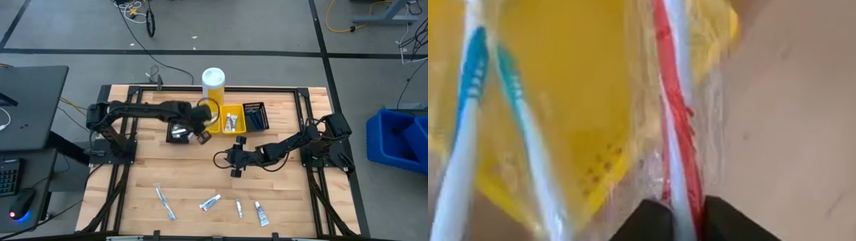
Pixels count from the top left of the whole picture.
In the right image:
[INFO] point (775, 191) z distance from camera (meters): 0.235
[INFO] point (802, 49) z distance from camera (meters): 0.242
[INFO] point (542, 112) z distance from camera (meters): 0.224
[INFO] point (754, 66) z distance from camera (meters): 0.239
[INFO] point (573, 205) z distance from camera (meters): 0.169
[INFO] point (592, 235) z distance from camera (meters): 0.223
